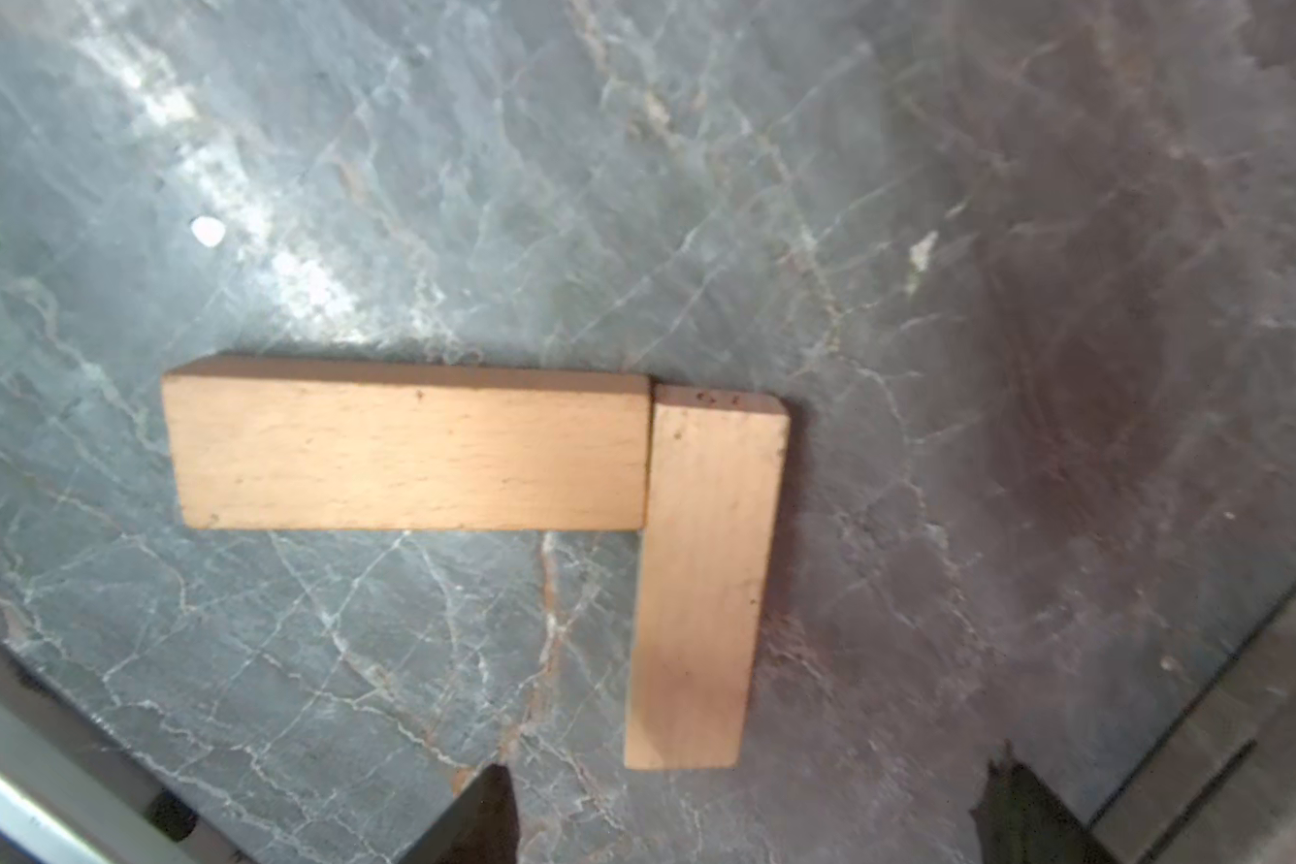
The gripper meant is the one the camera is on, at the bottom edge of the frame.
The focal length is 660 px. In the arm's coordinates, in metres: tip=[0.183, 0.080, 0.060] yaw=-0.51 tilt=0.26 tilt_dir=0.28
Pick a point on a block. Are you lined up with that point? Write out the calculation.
Block: pixel (306, 444)
Where the gripper would land: (714, 651)
Gap right in the image: about -0.067 m
Gap up in the image: about 0.044 m
Image right, in the arm's axes = (cos(yaw), sin(yaw)) = (cos(-0.51), sin(-0.51)) = (0.873, -0.488)
Image up, in the arm's axes = (-sin(yaw), cos(yaw)) = (0.488, 0.873)
Move = gap right * image right + gap up * image up = -0.067 * (0.873, -0.488) + 0.044 * (0.488, 0.873) = (-0.037, 0.071) m
New position = tip + move = (0.183, 0.080) + (-0.037, 0.071) = (0.146, 0.151) m
Distance to move = sqrt((-0.037)^2 + 0.071^2) = 0.080 m
Lined up (within 0.02 m)? 0.080 >= 0.02, so no
